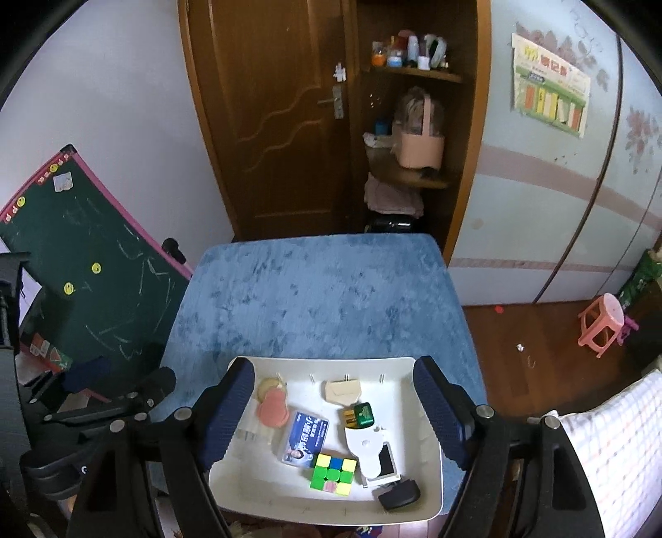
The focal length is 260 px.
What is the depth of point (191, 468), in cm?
5.3
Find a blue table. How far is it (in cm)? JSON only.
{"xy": [315, 298], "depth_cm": 54.1}
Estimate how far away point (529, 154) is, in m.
0.60
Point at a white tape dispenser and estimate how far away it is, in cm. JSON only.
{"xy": [370, 451], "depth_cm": 30.8}
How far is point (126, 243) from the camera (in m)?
0.53
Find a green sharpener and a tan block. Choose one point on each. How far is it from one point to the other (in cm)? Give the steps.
Green sharpener: at (359, 415), depth ≈ 34.4 cm
Tan block: at (341, 391), depth ≈ 40.4 cm
Difference across the image ≈ 2.8 cm
Depth difference = 40.4 - 34.4 = 6.0 cm
Distance = √(difference across the image² + depth difference²) = √(2.8² + 6.0²) = 6.6 cm
